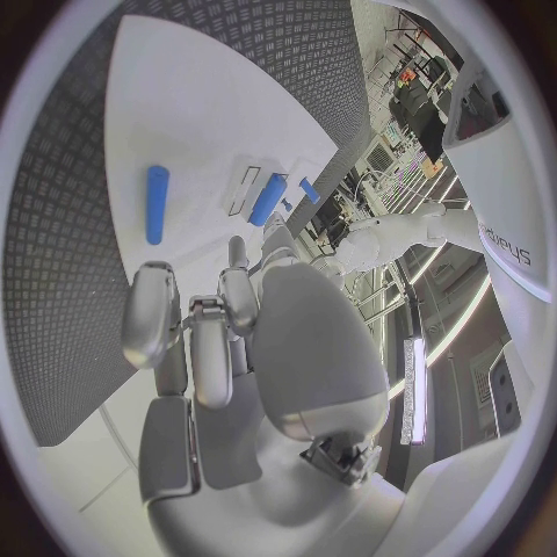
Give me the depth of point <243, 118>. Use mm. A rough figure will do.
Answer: approximately 99 millimeters
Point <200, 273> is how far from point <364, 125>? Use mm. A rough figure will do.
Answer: approximately 503 millimeters
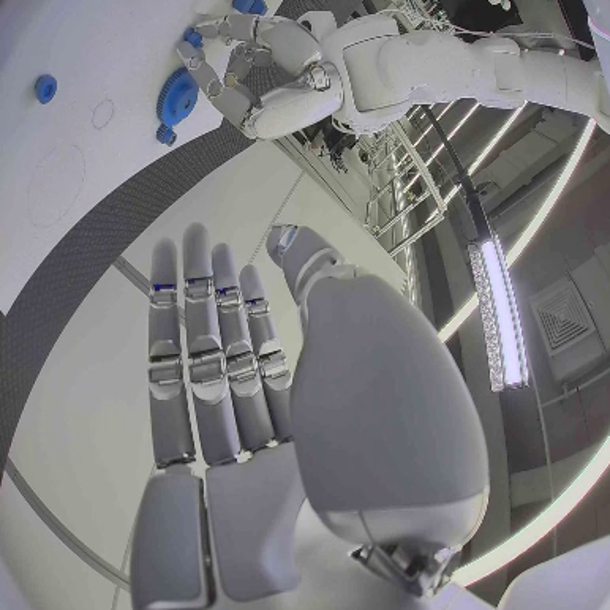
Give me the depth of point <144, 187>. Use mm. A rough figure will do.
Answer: approximately 229 millimeters
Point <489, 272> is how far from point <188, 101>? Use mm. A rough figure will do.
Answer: approximately 764 millimeters
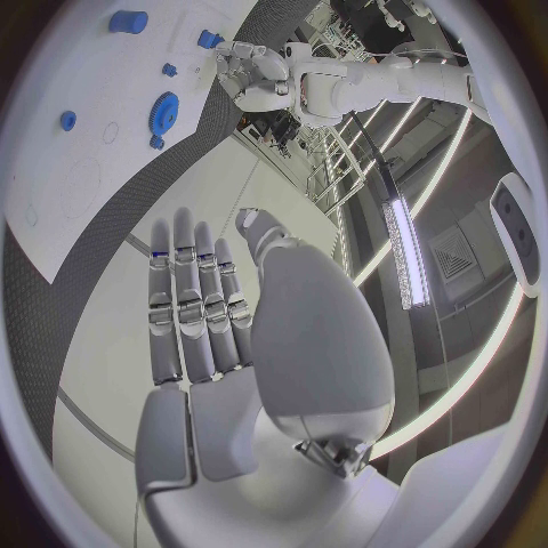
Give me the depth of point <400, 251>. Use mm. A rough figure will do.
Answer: approximately 484 millimeters
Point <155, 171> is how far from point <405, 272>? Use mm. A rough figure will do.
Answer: approximately 812 millimeters
